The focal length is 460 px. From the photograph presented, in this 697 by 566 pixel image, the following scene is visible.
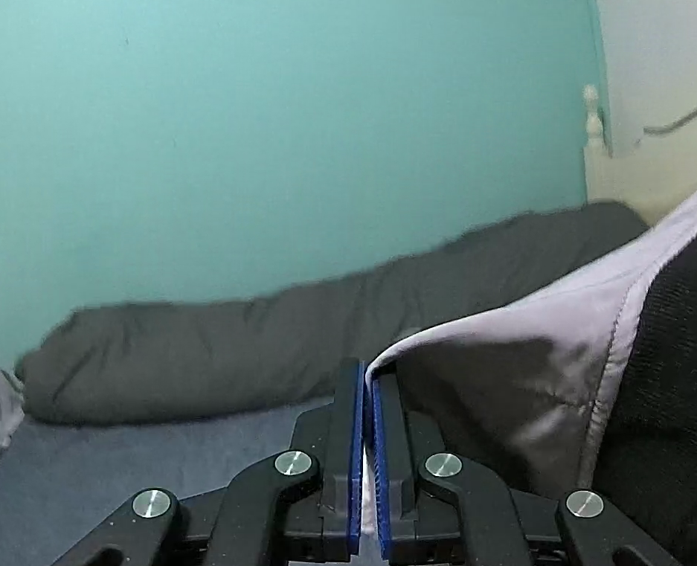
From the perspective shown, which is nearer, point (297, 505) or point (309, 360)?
point (297, 505)

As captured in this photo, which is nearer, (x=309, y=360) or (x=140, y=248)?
(x=309, y=360)

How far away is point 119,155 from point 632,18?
1591 millimetres

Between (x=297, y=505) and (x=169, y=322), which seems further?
(x=169, y=322)

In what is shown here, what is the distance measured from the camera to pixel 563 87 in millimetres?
1225

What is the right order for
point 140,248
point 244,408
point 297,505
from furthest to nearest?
1. point 140,248
2. point 244,408
3. point 297,505

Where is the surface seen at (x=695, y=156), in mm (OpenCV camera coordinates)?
(909, -316, 920)

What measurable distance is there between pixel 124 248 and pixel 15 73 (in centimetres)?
71.7

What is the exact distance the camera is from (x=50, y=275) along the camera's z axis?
1.313 m

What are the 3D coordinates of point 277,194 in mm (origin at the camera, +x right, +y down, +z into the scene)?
(-204, -250, 1283)

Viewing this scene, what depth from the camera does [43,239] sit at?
50.16 inches

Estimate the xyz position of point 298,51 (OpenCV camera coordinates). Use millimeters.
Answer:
(-142, -636, 1152)

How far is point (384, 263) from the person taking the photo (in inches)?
49.66

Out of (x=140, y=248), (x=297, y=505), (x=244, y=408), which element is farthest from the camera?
(x=140, y=248)

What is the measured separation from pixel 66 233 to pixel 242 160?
0.640 m

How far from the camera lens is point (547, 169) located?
1.316 metres

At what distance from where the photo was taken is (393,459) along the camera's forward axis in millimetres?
89

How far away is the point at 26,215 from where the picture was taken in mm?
1243

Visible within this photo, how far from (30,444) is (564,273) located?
57.76 inches

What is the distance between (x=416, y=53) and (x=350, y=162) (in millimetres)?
371

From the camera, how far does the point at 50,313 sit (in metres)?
1.354

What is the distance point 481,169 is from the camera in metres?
1.301

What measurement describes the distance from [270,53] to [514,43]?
0.719 metres
